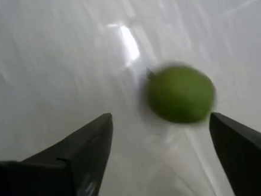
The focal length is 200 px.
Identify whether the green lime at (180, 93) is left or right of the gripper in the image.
right
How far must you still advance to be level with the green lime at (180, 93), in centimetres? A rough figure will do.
5
